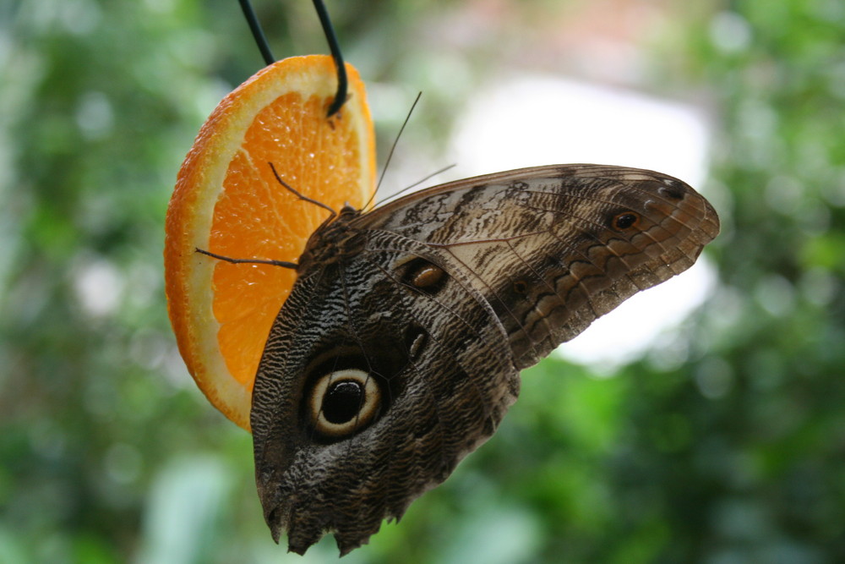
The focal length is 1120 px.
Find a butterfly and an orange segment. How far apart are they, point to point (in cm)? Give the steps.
Butterfly: at (443, 330), depth ≈ 21.7 cm
Orange segment: at (258, 215), depth ≈ 21.5 cm
Difference in the image plane ≈ 4.2 cm
Depth difference = 21.7 - 21.5 = 0.2 cm
Straight-line distance = √(difference in the image plane² + depth difference²) = √(4.2² + 0.2²) = 4.2 cm
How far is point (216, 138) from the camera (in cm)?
19.9
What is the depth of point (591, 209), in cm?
21.7
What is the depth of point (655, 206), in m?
0.214
